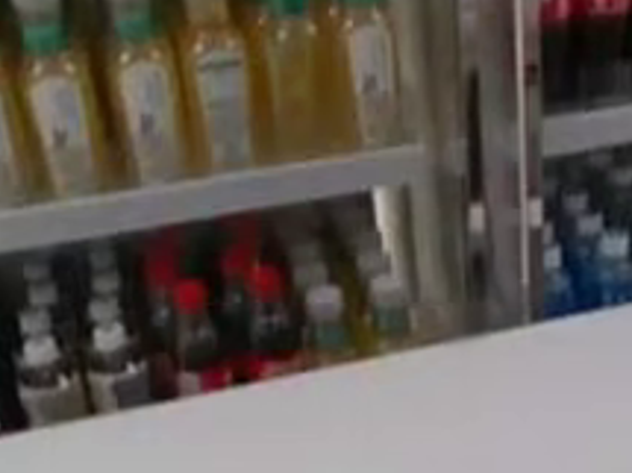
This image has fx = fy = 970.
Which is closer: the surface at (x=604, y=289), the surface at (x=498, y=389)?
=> the surface at (x=498, y=389)
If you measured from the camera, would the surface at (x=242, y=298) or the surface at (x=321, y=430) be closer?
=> the surface at (x=321, y=430)
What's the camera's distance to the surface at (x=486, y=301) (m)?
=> about 0.950m
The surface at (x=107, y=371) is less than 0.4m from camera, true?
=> no
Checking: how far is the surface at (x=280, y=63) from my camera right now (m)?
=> about 0.941m
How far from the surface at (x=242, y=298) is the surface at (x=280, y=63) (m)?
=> about 0.245m
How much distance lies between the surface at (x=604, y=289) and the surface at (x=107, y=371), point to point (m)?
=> about 0.544m
